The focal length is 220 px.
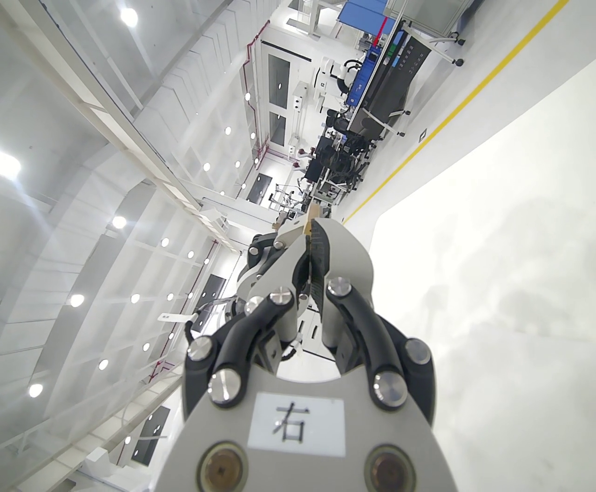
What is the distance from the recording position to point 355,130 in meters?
3.767

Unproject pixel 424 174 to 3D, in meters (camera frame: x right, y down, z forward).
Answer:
(1.111, -0.516, 1.929)

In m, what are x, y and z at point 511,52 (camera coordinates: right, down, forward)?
(1.375, -1.167, 1.265)

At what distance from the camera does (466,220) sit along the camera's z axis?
307 mm

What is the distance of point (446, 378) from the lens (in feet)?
0.812

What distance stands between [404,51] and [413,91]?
108.0cm

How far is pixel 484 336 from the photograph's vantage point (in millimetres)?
221

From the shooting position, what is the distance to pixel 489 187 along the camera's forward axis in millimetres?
285

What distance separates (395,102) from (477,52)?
1.032 meters

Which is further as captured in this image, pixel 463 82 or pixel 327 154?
pixel 327 154

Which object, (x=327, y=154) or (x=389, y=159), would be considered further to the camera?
(x=327, y=154)

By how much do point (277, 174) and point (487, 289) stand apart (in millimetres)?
8150

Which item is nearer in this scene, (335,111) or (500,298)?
(500,298)

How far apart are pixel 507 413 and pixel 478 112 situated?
1935 mm

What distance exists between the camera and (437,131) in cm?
196.8

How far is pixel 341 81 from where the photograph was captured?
10.814ft

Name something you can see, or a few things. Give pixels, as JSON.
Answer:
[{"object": "key", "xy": [314, 217]}]

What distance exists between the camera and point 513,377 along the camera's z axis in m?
0.176
